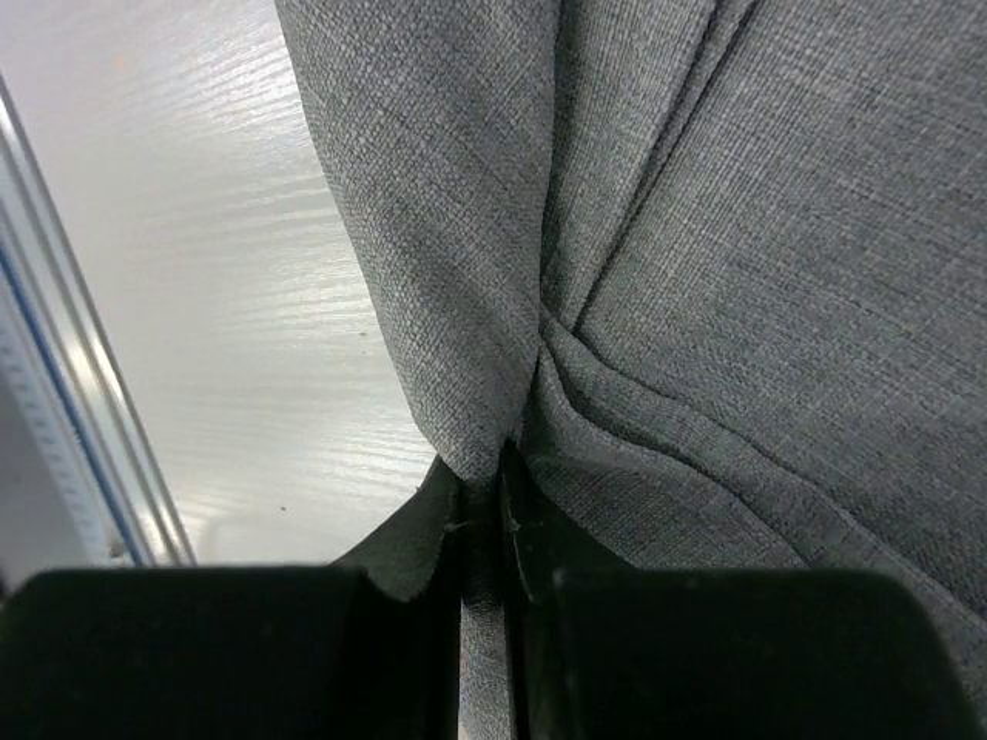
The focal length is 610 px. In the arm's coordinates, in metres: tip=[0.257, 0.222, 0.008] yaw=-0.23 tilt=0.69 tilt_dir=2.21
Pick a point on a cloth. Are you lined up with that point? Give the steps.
Cloth: at (741, 278)
Where the gripper would land, going straight down: (493, 446)
Error right in the image ≈ 0.051 m
Error up in the image ≈ 0.052 m
Image right, in the arm's axes = (cos(yaw), sin(yaw)) = (cos(-0.23), sin(-0.23)) = (0.974, -0.228)
Image up, in the arm's axes = (-sin(yaw), cos(yaw)) = (0.228, 0.974)
Move = error right · image right + error up · image up = 0.051 · (0.974, -0.228) + 0.052 · (0.228, 0.974) = (0.062, 0.039) m
Goal = tip + move = (0.257, 0.222) + (0.062, 0.039) = (0.319, 0.261) m
Distance to move = √(0.062² + 0.039²) = 0.073 m
Lined up (within 0.02 m)? 0.073 ≥ 0.02, so no
